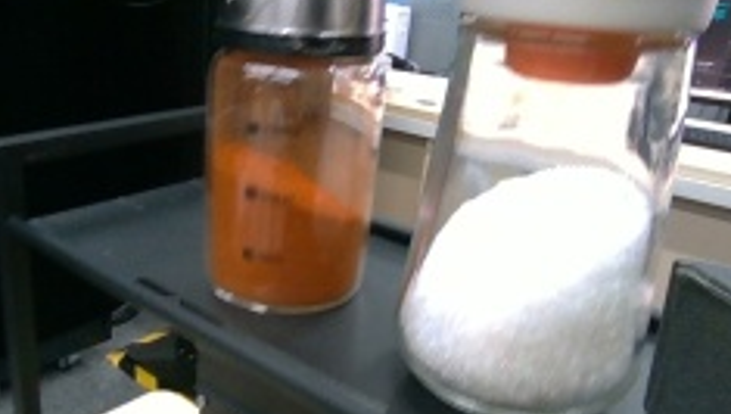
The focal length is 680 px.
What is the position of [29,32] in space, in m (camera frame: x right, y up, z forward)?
(-0.674, 0.353, 1.280)

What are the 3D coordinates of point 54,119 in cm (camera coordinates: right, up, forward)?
(-67.0, 19.0, 137.8)

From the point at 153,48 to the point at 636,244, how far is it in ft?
4.83

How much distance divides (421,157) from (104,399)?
0.99 m

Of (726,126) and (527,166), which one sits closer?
(527,166)

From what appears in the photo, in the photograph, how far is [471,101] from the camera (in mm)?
178

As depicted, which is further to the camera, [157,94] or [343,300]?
[157,94]

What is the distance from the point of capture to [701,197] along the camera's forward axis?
143.9 centimetres

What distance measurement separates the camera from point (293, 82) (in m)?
0.20

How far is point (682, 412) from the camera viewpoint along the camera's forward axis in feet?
0.30

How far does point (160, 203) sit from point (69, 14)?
1.22m

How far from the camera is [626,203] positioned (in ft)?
0.56

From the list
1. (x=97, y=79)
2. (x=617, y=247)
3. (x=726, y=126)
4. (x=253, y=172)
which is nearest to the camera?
(x=617, y=247)

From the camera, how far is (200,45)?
1.38m

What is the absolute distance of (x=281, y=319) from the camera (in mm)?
217

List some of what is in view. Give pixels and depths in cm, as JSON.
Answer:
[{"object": "white-capped jar", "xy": [552, 169], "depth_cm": 16.9}]

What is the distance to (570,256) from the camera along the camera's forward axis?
16.8 cm

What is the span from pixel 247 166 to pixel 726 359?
0.15 metres
